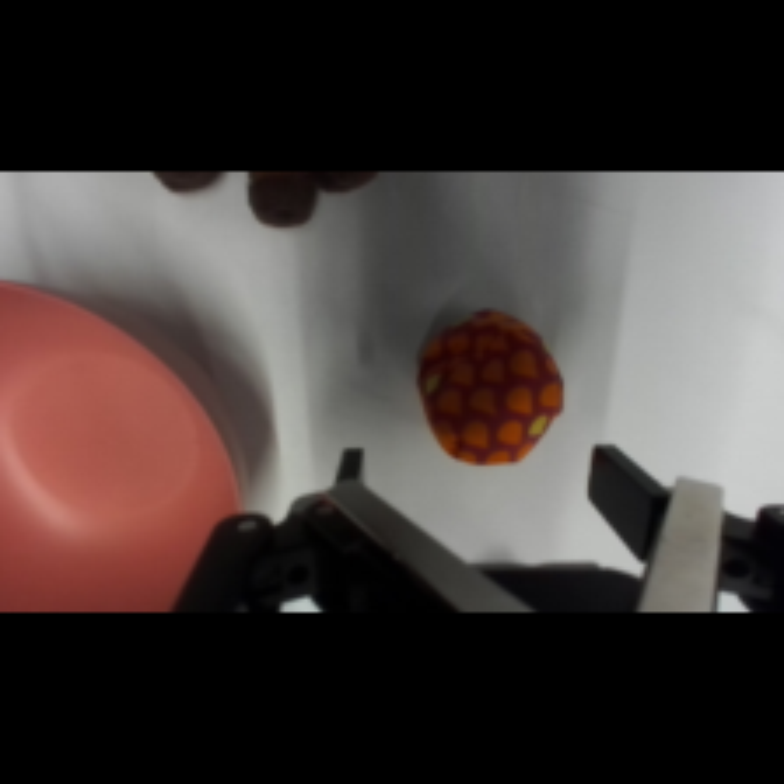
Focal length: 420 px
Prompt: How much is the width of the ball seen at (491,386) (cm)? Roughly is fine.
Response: 5 centimeters

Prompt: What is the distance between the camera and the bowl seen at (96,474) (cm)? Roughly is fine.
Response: 22 centimeters

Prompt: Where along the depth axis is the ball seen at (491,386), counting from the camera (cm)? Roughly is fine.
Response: 16 centimeters

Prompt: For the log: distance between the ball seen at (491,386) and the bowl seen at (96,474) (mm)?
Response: 207 millimeters

